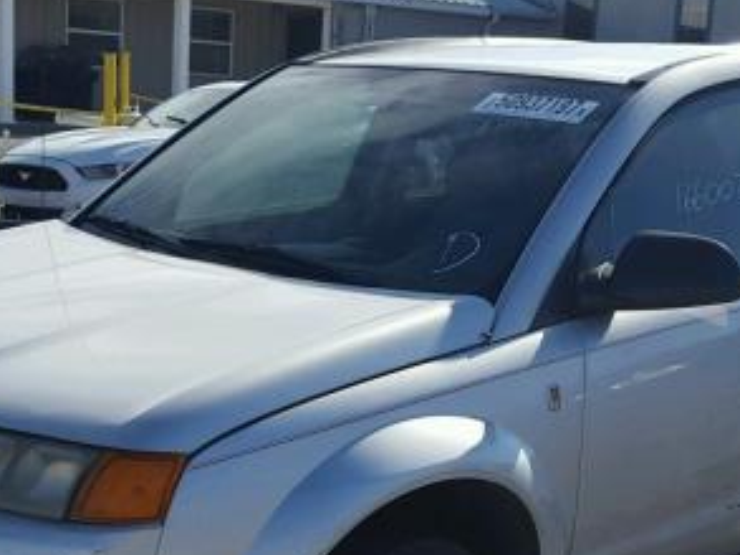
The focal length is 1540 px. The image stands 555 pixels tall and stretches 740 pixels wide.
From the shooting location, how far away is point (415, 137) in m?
4.27

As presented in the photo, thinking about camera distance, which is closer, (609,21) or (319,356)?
(319,356)

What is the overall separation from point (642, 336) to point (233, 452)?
1.31 m

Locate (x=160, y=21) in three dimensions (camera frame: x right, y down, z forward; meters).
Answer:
(-4.37, -5.32, 32.47)

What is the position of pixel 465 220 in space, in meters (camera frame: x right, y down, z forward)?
(0.24, -0.14, 3.90)

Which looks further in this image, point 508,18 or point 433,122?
point 508,18

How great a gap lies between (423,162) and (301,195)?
366mm

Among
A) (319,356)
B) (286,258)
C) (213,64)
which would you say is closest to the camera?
(319,356)

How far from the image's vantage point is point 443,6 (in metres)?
36.3

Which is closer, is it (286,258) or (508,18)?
(286,258)

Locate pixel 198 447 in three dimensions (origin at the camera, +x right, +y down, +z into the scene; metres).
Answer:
(-0.33, 0.33, 2.96)

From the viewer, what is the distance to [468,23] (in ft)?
125

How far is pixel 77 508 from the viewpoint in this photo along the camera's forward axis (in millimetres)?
2909

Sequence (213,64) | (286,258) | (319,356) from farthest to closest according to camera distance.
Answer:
(213,64) > (286,258) > (319,356)

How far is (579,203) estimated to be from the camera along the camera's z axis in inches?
152

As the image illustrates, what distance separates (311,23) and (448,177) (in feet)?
105

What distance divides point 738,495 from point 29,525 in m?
2.17

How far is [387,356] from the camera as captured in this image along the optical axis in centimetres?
335

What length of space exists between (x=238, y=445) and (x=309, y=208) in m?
1.31

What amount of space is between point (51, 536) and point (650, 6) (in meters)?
36.5

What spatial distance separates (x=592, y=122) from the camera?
4.07m

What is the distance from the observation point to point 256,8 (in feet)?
113

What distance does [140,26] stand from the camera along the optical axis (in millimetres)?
32085
